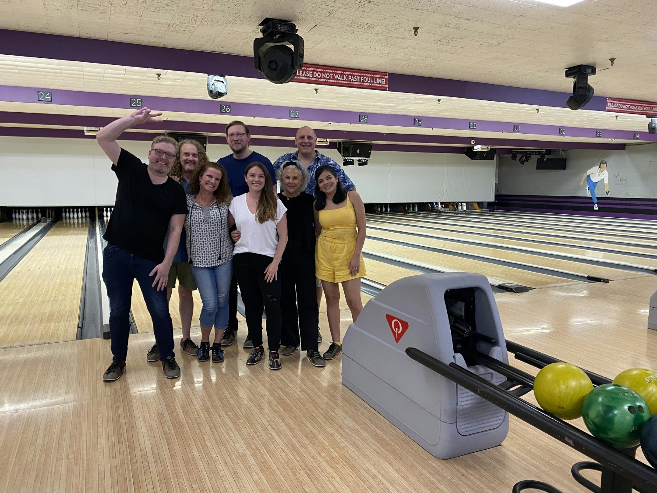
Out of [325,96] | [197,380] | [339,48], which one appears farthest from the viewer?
[325,96]

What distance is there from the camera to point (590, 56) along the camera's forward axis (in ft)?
15.5

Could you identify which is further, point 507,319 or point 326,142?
point 326,142

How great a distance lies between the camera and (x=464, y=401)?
5.76 ft

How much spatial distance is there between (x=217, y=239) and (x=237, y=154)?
1.83ft

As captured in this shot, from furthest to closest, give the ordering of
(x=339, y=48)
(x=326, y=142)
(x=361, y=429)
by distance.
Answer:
(x=326, y=142) > (x=339, y=48) > (x=361, y=429)

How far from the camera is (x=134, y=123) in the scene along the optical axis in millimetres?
2275

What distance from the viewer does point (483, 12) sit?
3.54m

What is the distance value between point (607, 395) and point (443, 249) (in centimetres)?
651

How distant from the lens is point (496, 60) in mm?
4941

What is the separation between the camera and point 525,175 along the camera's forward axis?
17656 millimetres

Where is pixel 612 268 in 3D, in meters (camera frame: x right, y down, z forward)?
(3.46, 0.27, 5.90)

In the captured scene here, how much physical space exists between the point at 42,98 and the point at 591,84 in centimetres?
728

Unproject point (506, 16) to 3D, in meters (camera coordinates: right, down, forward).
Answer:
(1.33, -1.72, 3.62)

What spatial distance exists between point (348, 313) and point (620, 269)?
397 cm

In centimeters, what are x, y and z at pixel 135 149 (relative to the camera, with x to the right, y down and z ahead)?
(-461, -231, 1158)

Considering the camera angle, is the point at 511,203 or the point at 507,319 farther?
the point at 511,203

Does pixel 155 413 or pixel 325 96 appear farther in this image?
pixel 325 96

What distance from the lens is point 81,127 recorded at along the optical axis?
911 cm

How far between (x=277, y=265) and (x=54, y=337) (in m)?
1.78

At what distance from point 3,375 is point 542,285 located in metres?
4.53

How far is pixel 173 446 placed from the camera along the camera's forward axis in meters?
1.84

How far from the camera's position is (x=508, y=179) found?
60.5 ft
